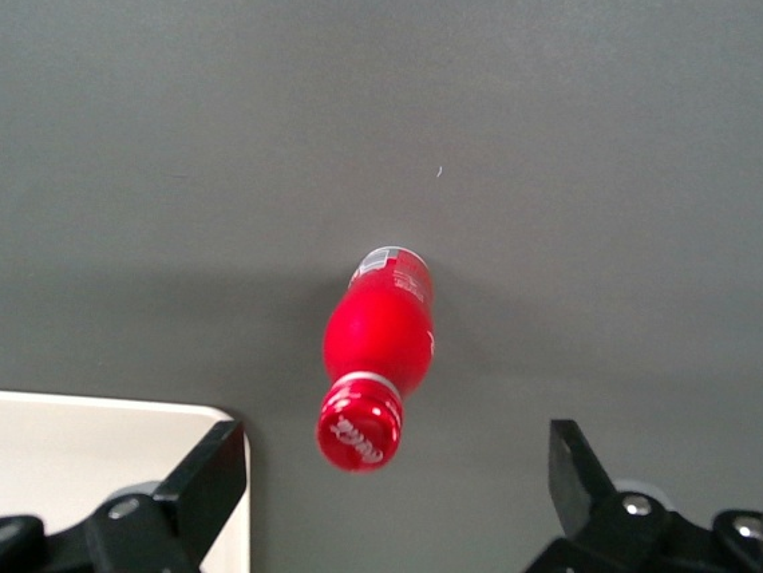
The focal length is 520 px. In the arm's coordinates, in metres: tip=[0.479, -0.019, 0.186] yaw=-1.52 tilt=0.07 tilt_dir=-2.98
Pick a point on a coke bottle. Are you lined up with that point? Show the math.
Coke bottle: pixel (371, 359)
Spot straight below the gripper: (395, 390)
Offset right in the picture ≈ -0.010 m
Offset up in the picture ≈ 0.005 m
Picture right, in the arm's axes = (cos(yaw), sin(yaw)) = (cos(-1.52), sin(-1.52)) = (0.051, -0.999)
Picture up, in the arm's axes = (-sin(yaw), cos(yaw)) = (0.999, 0.051)
Move = offset right × picture right + offset up × picture up = -0.010 × (0.051, -0.999) + 0.005 × (0.999, 0.051) = (0.004, 0.010) m
Goal = tip + move = (0.479, -0.019) + (0.004, 0.010) = (0.483, -0.009) m
Length of the move = √(0.004² + 0.010²) = 0.011 m
Lined up (within 0.02 m)? 0.011 < 0.02, so yes
